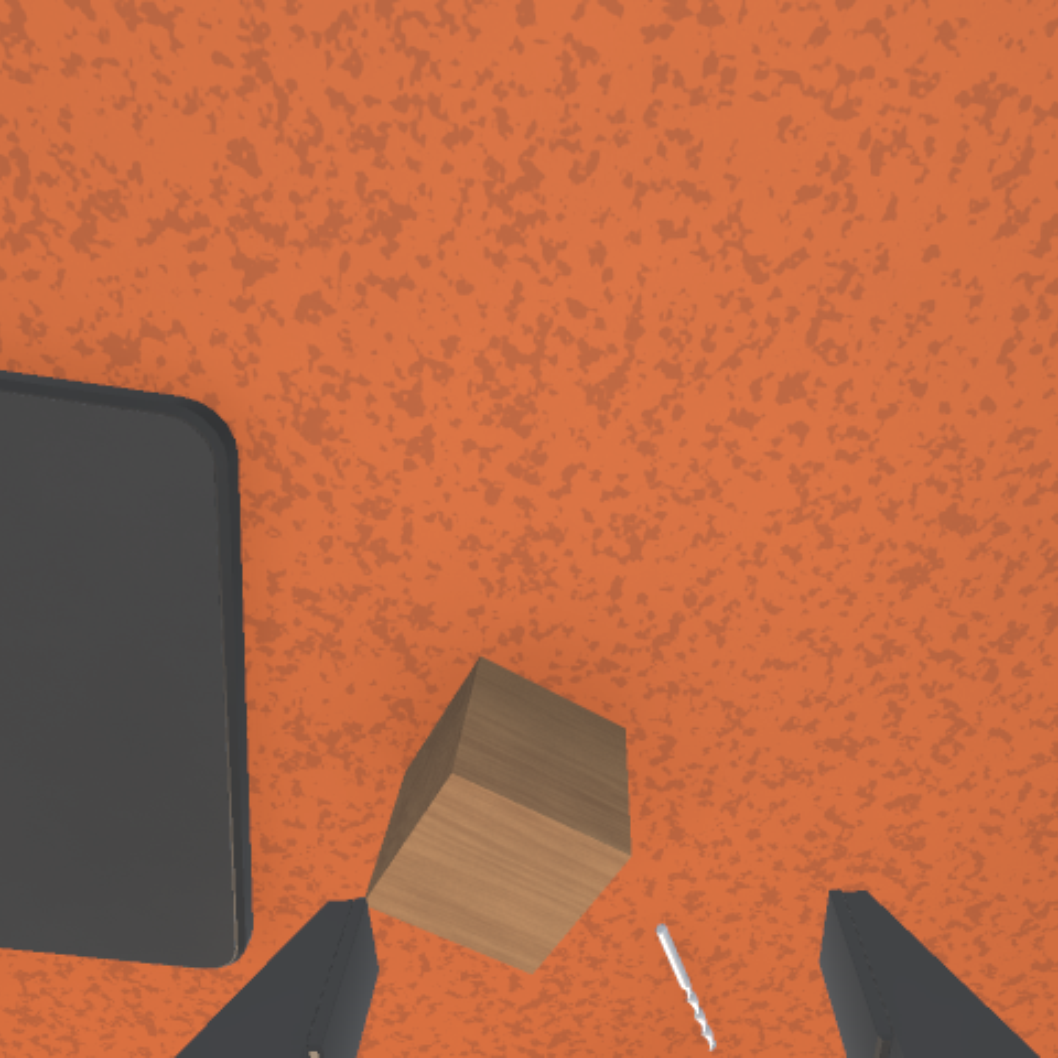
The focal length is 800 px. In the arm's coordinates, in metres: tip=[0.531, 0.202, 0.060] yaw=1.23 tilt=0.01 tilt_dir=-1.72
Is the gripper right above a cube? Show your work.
Cube: pixel (505, 821)
Where the gripper would land: (598, 850)
Gap right in the picture ≈ -0.017 m
Gap up in the picture ≈ 0.008 m
Picture right, in the arm's axes = (cos(yaw), sin(yaw)) = (cos(1.23), sin(1.23)) = (0.334, 0.942)
Picture up, in the arm's axes = (-sin(yaw), cos(yaw)) = (-0.942, 0.334)
Move = gap right · picture right + gap up · picture up = -0.017 · (0.334, 0.942) + 0.008 · (-0.942, 0.334) = (-0.013, -0.013) m
Target = tip + move = (0.531, 0.202) + (-0.013, -0.013) = (0.518, 0.189) m
Length of the move = √((-0.013)² + (-0.013)²) = 0.018 m
Lined up (within 0.02 m)? 0.018 < 0.02, so yes
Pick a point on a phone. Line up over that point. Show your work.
Phone: pixel (73, 662)
Where the gripper would land: (598, 850)
Gap right in the picture ≈ -0.112 m
Gap up in the picture ≈ 0.024 m
Picture right, in the arm's axes = (cos(yaw), sin(yaw)) = (cos(1.23), sin(1.23)) = (0.334, 0.942)
Picture up, in the arm's axes = (-sin(yaw), cos(yaw)) = (-0.942, 0.334)
Move = gap right · picture right + gap up · picture up = -0.112 · (0.334, 0.942) + 0.024 · (-0.942, 0.334) = (-0.060, -0.097) m
Target = tip + move = (0.531, 0.202) + (-0.060, -0.097) = (0.471, 0.105) m
Length of the move = √((-0.060)² + (-0.097)²) = 0.114 m
Lined up to begin with (within 0.02 m)? 0.114 ≥ 0.02, so no
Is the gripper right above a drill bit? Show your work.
Drill bit: pixel (684, 981)
Where the gripper would land: (598, 850)
Gap right in the picture ≈ 0.022 m
Gap up in the picture ≈ -0.084 m
Picture right, in the arm's axes = (cos(yaw), sin(yaw)) = (cos(1.23), sin(1.23)) = (0.334, 0.942)
Picture up, in the arm's axes = (-sin(yaw), cos(yaw)) = (-0.942, 0.334)
Move = gap right · picture right + gap up · picture up = 0.022 · (0.334, 0.942) + (-0.084) · (-0.942, 0.334) = (0.086, -0.007) m
Target = tip + move = (0.531, 0.202) + (0.086, -0.007) = (0.617, 0.195) m
Length of the move = √(0.086² + (-0.007)²) = 0.086 m
Lined up (within 0.02 m)? 0.086 ≥ 0.02, so no
